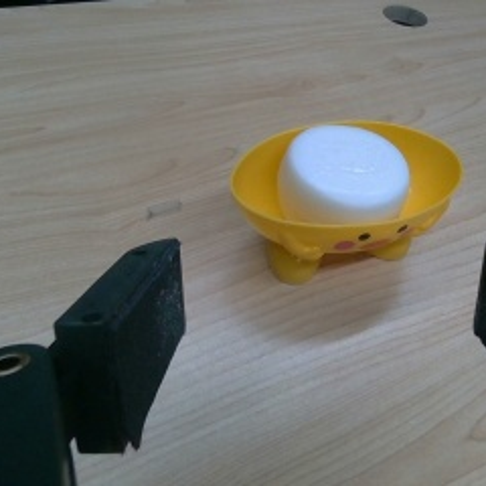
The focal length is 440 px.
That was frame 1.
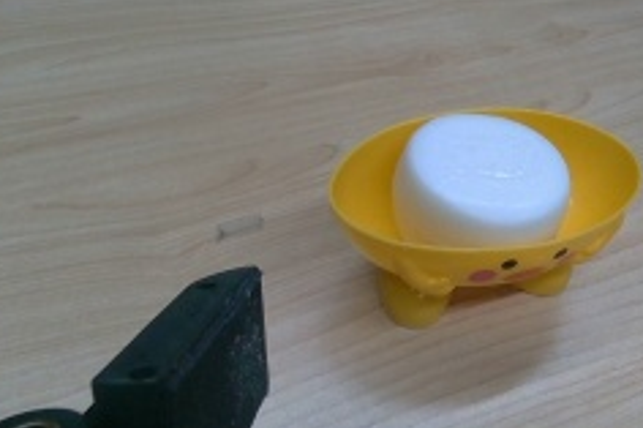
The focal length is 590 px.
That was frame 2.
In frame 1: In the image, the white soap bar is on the right.
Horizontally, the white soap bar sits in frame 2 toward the right.
